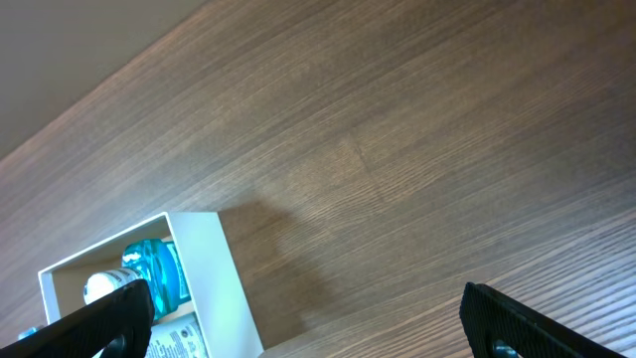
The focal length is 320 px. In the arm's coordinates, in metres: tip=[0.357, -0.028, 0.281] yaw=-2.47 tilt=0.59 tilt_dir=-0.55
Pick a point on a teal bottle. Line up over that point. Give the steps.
Teal bottle: at (149, 257)
Spot straight below the gripper: (371, 238)
Offset right in the image ≈ -0.200 m
Offset up in the image ≈ -0.015 m
Image right, in the arm's axes = (cos(yaw), sin(yaw)) = (cos(-2.47), sin(-2.47)) = (-0.783, -0.622)
Image up, in the arm's axes = (-sin(yaw), cos(yaw)) = (0.622, -0.783)
Move = offset right × image right + offset up × image up = -0.200 × (-0.783, -0.622) + (-0.015) × (0.622, -0.783) = (0.147, 0.136) m
Target = tip + move = (0.357, -0.028) + (0.147, 0.136) = (0.504, 0.108) m
Length of the move = √(0.147² + 0.136²) = 0.200 m
Lined up before the move (within 0.02 m)? 0.200 ≥ 0.02, so no
